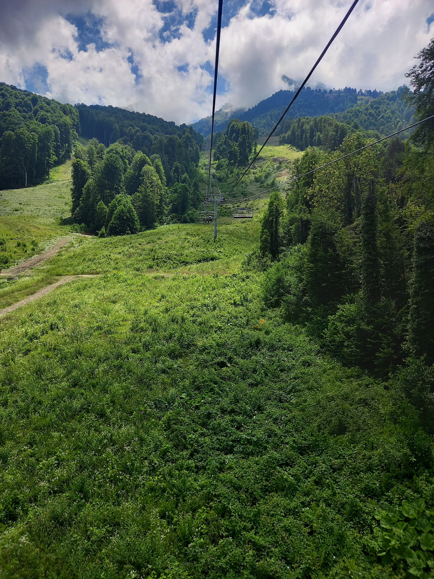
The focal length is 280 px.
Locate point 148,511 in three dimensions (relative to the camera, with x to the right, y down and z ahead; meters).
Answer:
(-1.97, 6.37, 7.93)

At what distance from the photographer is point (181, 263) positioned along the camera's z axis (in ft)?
139

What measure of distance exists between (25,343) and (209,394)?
46.4ft

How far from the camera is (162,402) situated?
12.6 metres

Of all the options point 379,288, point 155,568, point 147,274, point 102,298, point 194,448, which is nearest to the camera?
point 155,568

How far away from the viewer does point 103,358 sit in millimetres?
16516

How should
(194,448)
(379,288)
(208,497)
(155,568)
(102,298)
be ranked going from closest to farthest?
1. (155,568)
2. (208,497)
3. (194,448)
4. (379,288)
5. (102,298)

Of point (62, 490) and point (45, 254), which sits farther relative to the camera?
point (45, 254)

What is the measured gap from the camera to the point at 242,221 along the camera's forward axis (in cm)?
7662

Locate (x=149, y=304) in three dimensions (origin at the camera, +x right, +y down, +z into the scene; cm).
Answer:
(-626, 141, 2575)

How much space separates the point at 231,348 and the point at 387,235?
1141 centimetres

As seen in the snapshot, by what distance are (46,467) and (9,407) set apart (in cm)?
467

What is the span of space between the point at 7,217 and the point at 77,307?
5337 cm

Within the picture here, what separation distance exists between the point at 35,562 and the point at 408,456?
10518 millimetres

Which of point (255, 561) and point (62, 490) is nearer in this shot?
point (255, 561)

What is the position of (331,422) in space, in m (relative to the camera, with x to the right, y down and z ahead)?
(4.42, 5.16, 10.66)

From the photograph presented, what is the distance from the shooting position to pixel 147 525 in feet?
24.8

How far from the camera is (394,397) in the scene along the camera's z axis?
439 inches

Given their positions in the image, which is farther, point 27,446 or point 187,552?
point 27,446

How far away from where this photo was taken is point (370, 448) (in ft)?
30.5

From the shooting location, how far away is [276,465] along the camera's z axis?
9141mm

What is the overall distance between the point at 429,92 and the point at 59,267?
153ft

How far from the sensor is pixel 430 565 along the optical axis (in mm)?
5547
